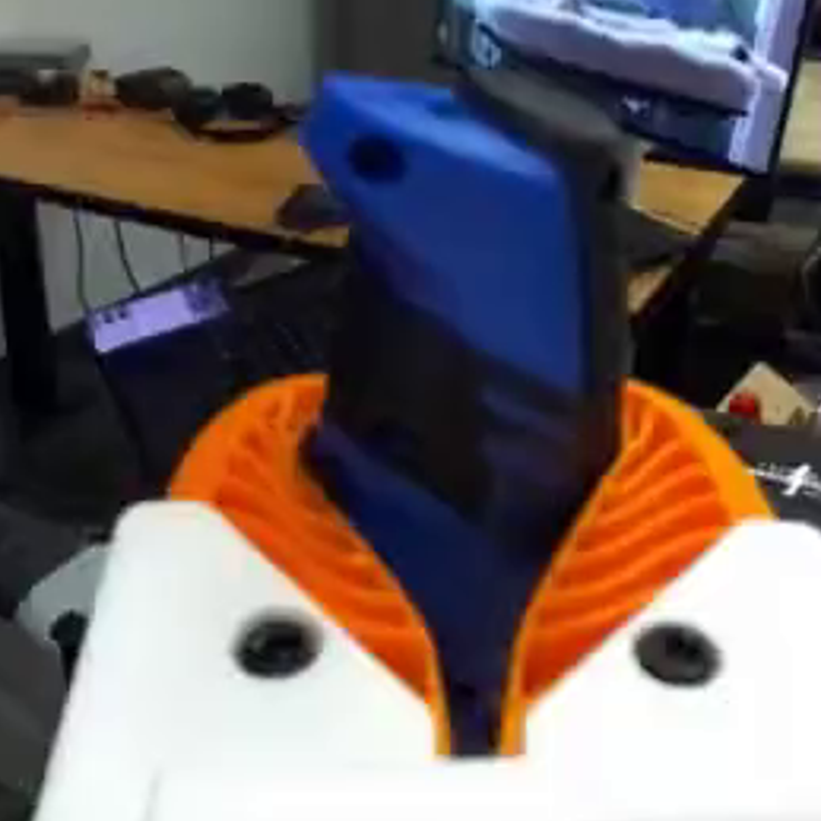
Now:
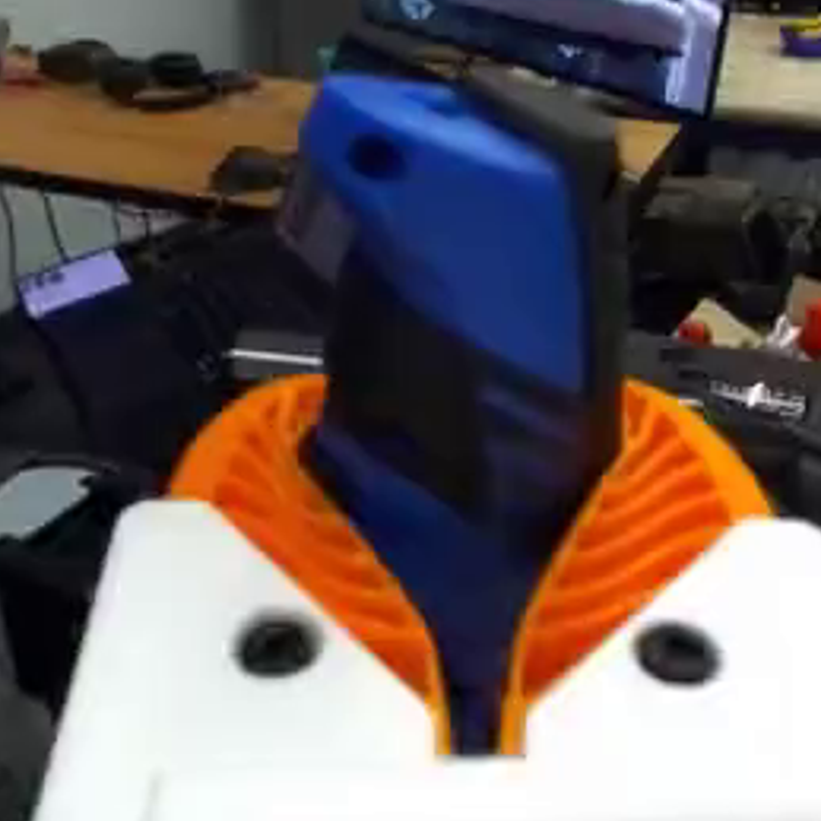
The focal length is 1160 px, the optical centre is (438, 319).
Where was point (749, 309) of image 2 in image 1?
[805, 359]
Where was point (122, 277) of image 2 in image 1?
[187, 316]
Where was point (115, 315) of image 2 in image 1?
[178, 355]
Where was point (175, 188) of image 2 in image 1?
[243, 222]
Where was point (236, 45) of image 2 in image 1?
[308, 80]
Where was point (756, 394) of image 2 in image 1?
[800, 477]
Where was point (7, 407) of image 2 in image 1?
[68, 421]
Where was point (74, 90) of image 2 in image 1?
[149, 117]
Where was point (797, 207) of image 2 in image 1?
out of view
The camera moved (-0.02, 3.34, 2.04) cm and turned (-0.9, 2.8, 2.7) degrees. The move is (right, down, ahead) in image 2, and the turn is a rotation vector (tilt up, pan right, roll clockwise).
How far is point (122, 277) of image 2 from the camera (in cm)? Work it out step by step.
Match in image 1: (187, 316)
Lens distortion: small
Without the rotation = (187, 316) rotated by (0.9, -2.8, -2.7) degrees = (127, 311)
Shift in y = 311 - 277 = 34 px
Pixels from centre = 311 - 319 = -8 px
Depth = (focal length × move down - pixels from centre × move ahead) / shift = (1160 × 3.34 - (-8) × 2.04) / 34 = (3874.4 - (-16.32)) / 34 = 3890.72 / 34 = 114.4 cm
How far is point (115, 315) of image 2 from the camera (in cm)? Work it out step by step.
Match in image 1: (178, 355)
Lens distortion: small
Without the rotation = (178, 355) rotated by (0.9, -2.8, -2.7) degrees = (119, 351)
Shift in y = 351 - 315 = 36 px
Pixels from centre = 351 - 319 = 32 px
Depth = (focal length × move down - pixels from centre × move ahead) / shift = (1160 × 3.34 - 32 × 2.04) / 36 = (3874.4 - 65.28) / 36 = 3809.12 / 36 = 105.8 cm
